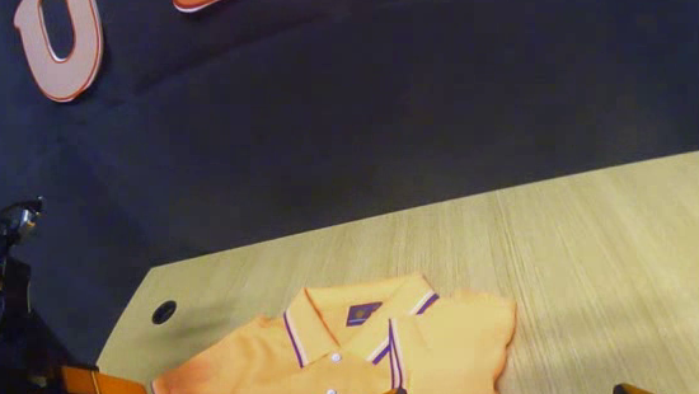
how much farther is the surface at x=549, y=168 compared to the surface at x=305, y=339
I need it in centimetres. Format: JSON

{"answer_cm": 10.2}

Tell me how much more distant the surface at x=408, y=195 is than the surface at x=278, y=308. I need it in centimetres. Format: JSON

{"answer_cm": 8.1}

What is the distance between the camera and the surface at x=431, y=8? I need it in centimetres. Format: JSON

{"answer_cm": 37.1}

At what distance from the camera does the surface at x=522, y=120 appear? I need it in centimetres. Format: JSON

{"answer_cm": 45.0}

How far is it from the surface at x=431, y=8 over to the surface at x=522, y=120? I need it in centimetres. Format: JSON

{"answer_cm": 19.1}

How far back from the lens is the surface at x=309, y=131? I need it in centimetres. Format: JSON

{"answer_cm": 50.1}

